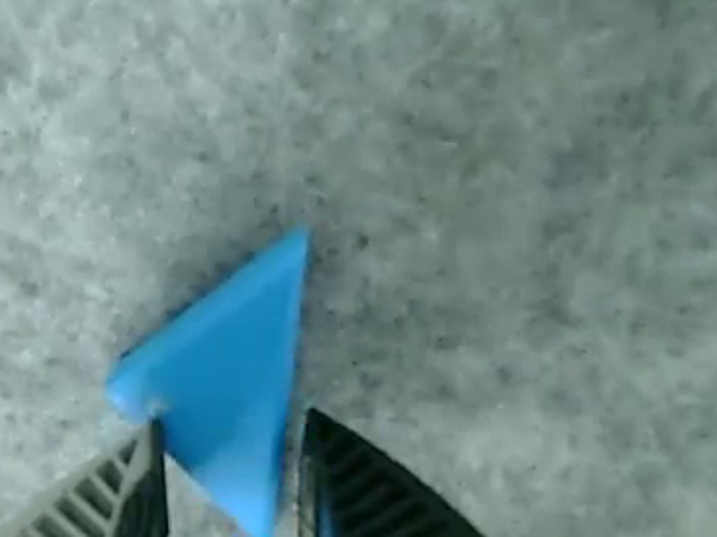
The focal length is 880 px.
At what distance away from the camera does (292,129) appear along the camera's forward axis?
110mm

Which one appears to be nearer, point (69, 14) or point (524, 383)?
point (69, 14)

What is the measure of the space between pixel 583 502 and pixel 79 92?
9.3 centimetres

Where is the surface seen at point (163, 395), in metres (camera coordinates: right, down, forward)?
(-0.026, 0.017, 0.115)

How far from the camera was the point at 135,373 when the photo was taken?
0.377ft

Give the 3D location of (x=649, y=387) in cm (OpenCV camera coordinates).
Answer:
(4.1, 1.7, 12.8)

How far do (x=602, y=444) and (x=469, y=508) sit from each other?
0.071 feet

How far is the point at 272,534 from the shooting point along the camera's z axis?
0.436 feet

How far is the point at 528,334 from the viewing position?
4.88 inches

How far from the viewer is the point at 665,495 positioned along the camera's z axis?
136 mm

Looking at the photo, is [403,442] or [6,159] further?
[403,442]

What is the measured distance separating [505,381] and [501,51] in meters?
0.045

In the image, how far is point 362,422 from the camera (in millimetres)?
128

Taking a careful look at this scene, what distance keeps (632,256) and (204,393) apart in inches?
2.33

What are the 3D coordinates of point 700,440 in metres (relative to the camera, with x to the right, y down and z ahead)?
(0.049, 0.025, 0.133)

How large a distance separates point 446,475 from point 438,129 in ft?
0.171

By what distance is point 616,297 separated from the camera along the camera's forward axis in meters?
0.123

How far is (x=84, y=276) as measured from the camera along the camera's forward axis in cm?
11.5

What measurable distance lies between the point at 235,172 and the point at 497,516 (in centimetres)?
6.7

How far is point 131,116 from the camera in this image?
0.108m
